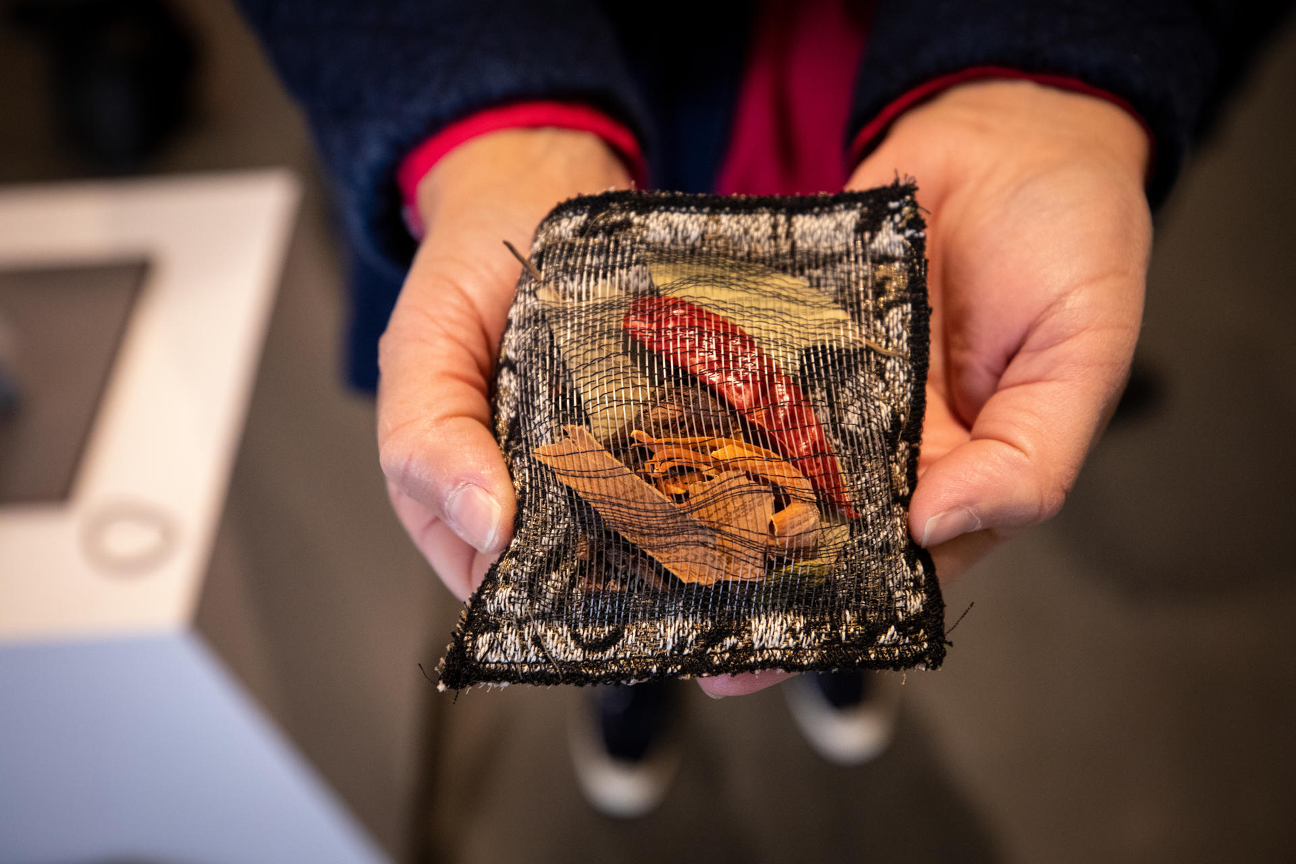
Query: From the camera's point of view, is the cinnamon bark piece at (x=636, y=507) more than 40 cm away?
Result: No
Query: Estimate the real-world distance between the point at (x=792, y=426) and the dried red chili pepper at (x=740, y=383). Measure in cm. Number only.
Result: 1.5
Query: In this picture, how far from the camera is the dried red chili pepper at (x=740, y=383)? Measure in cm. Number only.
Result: 24.1
